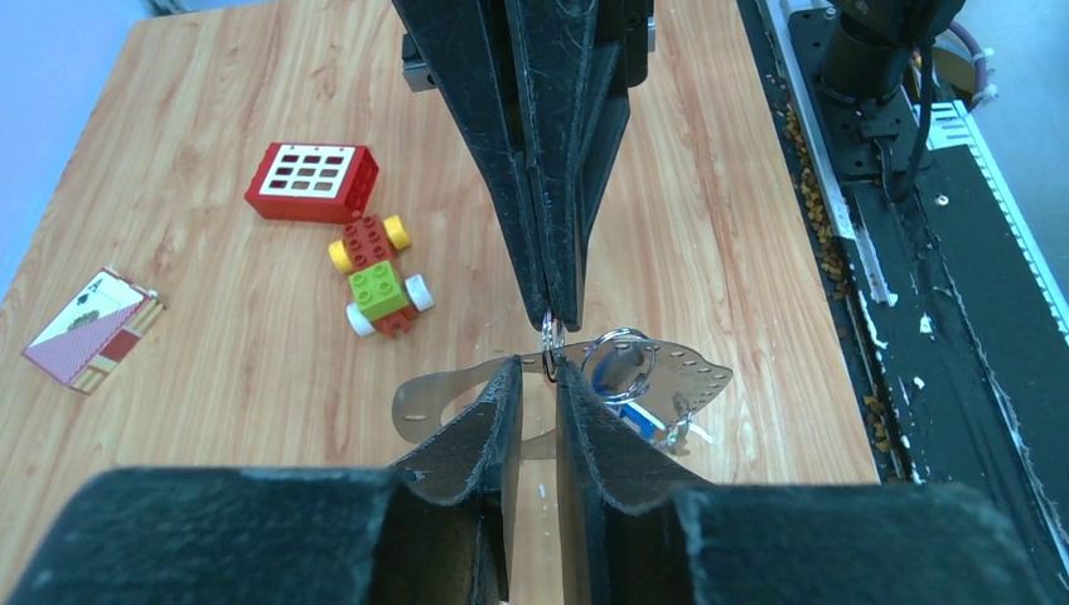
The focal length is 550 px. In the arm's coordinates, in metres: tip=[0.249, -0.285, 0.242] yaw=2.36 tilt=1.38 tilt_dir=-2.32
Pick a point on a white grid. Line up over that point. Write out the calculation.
White grid: pixel (309, 167)
Going straight down, the gripper lands at: (603, 499)
Gap right in the image: about -0.238 m
Gap up in the image: about 0.271 m
Image right, in the arm's axes = (cos(yaw), sin(yaw)) = (cos(2.36), sin(2.36)) = (-0.710, 0.704)
Image up, in the arm's axes = (-sin(yaw), cos(yaw)) = (-0.704, -0.710)
Move = gap right * image right + gap up * image up = -0.238 * (-0.710, 0.704) + 0.271 * (-0.704, -0.710) = (-0.022, -0.360) m
Target = tip + move = (0.249, -0.285) + (-0.022, -0.360) = (0.227, -0.645) m
Distance to move = sqrt((-0.022)^2 + (-0.360)^2) = 0.361 m
Lined up to begin with (within 0.02 m)? 0.361 >= 0.02, so no
